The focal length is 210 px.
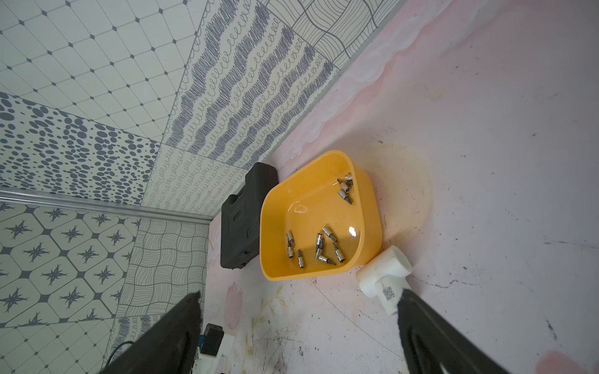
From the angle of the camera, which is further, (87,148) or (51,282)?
(51,282)

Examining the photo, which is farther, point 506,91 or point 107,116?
point 107,116

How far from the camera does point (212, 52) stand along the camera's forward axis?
0.403 m

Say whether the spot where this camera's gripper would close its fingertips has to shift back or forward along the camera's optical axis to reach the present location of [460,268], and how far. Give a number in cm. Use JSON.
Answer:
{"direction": "forward", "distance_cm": 12.4}

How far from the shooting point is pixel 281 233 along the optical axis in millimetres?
455

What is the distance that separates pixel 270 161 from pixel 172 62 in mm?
305

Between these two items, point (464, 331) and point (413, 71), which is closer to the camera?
point (464, 331)

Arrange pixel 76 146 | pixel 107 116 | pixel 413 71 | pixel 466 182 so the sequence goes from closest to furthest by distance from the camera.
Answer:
pixel 466 182 < pixel 413 71 < pixel 107 116 < pixel 76 146

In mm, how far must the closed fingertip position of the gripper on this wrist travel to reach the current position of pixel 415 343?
47

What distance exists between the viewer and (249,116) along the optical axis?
0.536 metres

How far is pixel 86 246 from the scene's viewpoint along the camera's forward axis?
2.200 feet

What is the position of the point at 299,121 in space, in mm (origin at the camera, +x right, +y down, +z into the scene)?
(8, -149, 548)

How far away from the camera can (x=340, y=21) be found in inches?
15.45

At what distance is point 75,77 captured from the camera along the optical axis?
1.331ft

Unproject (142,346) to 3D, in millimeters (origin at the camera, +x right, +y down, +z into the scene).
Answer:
(-49, 48, 66)

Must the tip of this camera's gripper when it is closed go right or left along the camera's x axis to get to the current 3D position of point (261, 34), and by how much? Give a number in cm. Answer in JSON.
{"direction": "left", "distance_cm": 6.6}

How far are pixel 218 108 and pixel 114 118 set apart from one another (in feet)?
0.778

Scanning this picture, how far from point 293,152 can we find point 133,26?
0.362 meters

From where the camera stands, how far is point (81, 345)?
579mm

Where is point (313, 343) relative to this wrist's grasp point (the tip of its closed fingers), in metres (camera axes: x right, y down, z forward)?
(0.027, 0.199, 0.252)

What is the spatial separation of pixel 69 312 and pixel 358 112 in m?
0.906

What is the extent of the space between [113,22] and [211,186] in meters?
0.489

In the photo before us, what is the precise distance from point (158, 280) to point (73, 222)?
1.024 ft

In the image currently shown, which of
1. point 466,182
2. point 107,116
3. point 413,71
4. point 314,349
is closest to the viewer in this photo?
point 466,182

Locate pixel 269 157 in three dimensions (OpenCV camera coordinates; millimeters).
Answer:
(-79, -70, 618)

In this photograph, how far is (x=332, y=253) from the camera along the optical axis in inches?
13.82

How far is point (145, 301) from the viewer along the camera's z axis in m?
0.709
